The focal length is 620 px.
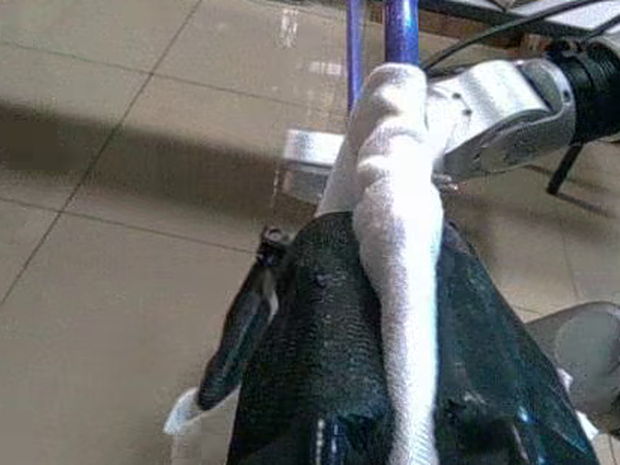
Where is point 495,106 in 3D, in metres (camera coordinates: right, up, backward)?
(0.100, 0.068, -0.322)

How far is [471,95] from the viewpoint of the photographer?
1.071 feet

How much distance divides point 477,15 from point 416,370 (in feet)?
2.104

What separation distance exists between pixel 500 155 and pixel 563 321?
20.6 centimetres

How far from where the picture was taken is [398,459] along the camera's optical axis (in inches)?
2.36

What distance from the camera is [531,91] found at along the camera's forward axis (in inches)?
13.02

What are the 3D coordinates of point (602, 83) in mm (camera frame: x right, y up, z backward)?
(168, 85, -338)

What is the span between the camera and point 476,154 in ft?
1.074

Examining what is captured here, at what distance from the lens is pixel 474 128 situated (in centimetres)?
32.0

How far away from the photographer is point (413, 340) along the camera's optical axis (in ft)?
0.206

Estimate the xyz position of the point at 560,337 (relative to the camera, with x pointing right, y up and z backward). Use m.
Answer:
(0.193, -0.081, -0.469)

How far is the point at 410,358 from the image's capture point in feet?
0.204

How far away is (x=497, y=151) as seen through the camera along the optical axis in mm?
331

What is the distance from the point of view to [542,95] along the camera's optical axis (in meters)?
0.330
